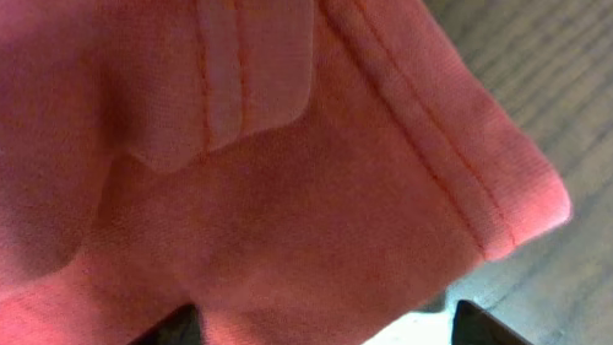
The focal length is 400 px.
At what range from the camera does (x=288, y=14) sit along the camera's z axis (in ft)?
0.268

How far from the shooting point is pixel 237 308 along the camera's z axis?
0.318ft

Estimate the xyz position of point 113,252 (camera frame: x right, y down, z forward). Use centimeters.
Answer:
(-4.5, 1.9, 9.4)

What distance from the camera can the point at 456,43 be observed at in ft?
0.289

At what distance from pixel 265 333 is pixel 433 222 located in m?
0.049

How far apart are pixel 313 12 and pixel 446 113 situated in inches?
1.42

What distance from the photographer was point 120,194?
0.301ft

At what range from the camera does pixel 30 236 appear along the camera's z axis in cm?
8.4

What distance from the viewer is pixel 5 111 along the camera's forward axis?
0.076 metres

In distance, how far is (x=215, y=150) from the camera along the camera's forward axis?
9.0 centimetres

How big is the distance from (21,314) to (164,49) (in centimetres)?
7.2

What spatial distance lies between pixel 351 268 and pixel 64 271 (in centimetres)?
6.8

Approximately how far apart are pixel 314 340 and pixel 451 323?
36 millimetres

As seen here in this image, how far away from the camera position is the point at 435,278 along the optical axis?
0.314ft

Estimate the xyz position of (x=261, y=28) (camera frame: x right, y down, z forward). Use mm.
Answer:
(-9, -29, 82)

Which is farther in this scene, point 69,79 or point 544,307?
point 544,307

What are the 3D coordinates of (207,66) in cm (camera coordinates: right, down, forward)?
(-2.0, -2.1, 8.2)

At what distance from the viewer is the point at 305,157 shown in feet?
0.301

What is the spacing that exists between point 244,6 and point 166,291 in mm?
67
